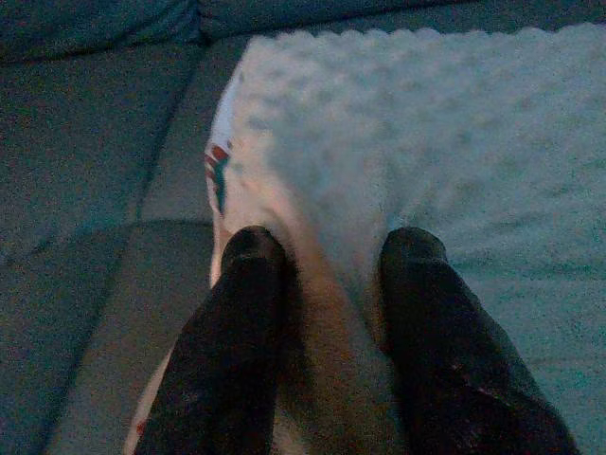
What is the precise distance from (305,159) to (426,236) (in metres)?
0.044

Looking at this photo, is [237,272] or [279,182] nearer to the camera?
[237,272]

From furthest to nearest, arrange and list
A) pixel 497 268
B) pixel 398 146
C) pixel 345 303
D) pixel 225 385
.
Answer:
pixel 398 146 → pixel 497 268 → pixel 345 303 → pixel 225 385

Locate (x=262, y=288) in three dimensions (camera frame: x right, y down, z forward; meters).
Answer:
(-0.008, 0.011, 0.068)

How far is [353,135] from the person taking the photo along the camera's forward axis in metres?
0.122

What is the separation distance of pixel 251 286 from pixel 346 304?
2.0 centimetres

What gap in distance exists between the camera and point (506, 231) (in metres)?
0.104

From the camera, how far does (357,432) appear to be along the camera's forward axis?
6.5 cm

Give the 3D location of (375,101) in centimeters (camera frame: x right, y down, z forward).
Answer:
(2.4, -4.5, 13.6)

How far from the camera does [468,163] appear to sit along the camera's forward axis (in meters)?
0.118

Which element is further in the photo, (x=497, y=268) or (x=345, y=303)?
(x=497, y=268)

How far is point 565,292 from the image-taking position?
0.094 metres

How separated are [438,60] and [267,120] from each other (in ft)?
0.253

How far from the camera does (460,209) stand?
109 millimetres

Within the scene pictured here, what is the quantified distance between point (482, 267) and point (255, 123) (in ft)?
0.271

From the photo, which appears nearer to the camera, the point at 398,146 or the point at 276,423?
the point at 276,423

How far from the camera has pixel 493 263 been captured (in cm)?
10.0

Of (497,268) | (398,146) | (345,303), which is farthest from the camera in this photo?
(398,146)

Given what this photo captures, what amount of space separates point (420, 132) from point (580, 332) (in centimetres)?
7.2

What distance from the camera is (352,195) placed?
0.102 metres

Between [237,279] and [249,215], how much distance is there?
35 mm

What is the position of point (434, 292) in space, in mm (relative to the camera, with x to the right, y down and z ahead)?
(22, 11, 67)

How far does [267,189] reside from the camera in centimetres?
10.2
